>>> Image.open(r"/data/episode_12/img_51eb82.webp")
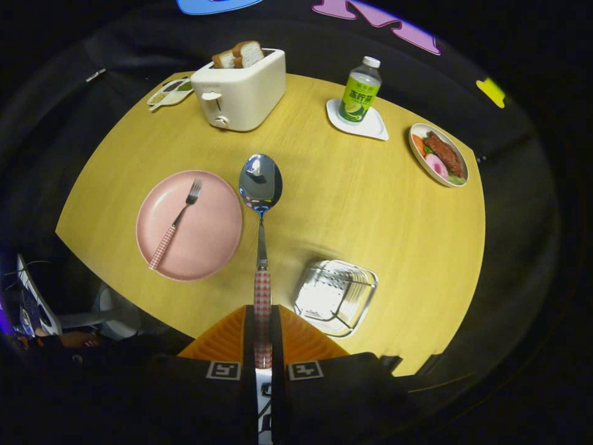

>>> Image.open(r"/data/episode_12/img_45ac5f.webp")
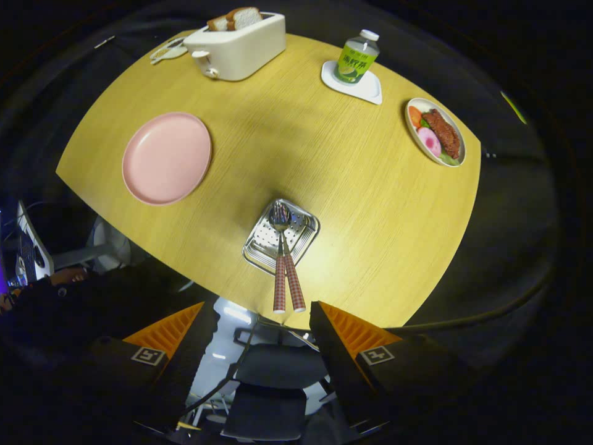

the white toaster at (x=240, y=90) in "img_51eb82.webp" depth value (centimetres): 25
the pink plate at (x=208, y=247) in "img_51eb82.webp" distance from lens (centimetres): 30
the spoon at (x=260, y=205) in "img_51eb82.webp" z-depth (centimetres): 22
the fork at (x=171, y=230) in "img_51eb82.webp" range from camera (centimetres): 30
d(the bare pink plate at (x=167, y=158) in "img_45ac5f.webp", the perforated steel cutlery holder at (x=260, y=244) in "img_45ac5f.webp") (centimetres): 26
